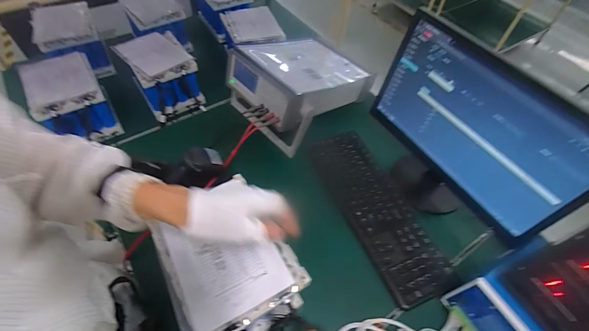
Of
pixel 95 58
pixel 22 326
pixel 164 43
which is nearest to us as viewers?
pixel 22 326

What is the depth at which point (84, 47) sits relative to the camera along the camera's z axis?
1.10 m

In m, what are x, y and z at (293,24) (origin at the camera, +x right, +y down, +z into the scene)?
(-0.004, -0.696, 1.508)

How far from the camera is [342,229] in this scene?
670 millimetres

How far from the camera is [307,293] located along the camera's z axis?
576 millimetres

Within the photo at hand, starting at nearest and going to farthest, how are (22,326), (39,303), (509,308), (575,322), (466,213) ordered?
(22,326)
(39,303)
(575,322)
(509,308)
(466,213)

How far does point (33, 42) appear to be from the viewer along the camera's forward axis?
3.273 feet

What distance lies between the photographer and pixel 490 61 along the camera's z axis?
1.725 feet

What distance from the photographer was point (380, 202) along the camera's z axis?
2.319 ft

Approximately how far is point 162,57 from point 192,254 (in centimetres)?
77.1

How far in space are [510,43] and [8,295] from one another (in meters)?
2.67

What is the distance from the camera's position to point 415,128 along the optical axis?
2.305 feet

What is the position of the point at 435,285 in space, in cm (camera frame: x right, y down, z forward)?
(27.5, 23.5, 59.6)

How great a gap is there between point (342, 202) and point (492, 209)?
30.0 cm

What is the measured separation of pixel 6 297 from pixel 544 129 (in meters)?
0.71

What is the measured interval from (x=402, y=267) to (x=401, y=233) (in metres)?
0.07

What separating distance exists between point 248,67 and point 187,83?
372 millimetres

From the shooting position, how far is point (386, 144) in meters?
0.81

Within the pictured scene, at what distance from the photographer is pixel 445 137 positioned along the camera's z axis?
64.5 cm

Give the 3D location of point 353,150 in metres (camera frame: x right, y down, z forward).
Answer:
(0.155, -0.039, 0.797)

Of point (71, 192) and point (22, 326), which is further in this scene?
point (71, 192)

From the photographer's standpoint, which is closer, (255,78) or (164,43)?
(255,78)

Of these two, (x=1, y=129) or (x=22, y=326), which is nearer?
(x=22, y=326)
